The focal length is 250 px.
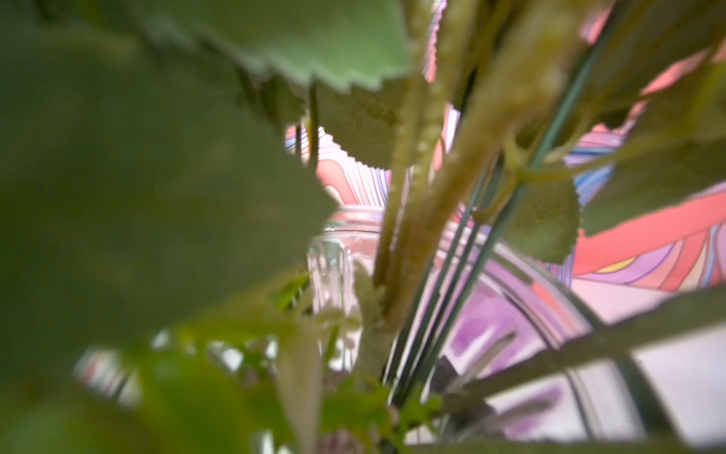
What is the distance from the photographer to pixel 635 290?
0.374 meters

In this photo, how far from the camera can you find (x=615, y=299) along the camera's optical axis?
358 mm

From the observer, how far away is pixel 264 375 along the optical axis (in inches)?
3.12

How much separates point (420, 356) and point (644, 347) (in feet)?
0.248

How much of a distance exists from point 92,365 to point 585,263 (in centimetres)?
57.4

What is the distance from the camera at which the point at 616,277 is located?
0.403 meters

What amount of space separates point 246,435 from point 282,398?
1.2 cm

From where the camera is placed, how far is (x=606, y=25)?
8.4 centimetres

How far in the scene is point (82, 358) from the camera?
56 millimetres

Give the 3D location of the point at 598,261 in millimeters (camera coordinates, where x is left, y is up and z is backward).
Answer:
(-405, -54, -409)

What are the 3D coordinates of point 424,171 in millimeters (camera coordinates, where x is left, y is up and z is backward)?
(-26, 18, -87)

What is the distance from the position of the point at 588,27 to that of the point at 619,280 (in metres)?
0.502

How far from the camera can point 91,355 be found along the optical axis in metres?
0.058

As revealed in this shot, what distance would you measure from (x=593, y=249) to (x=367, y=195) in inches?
14.99

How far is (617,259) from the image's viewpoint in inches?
15.76

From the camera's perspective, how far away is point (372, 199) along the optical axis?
506 mm

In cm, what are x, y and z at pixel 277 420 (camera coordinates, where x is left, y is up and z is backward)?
(2.0, -5.0, -7.0)
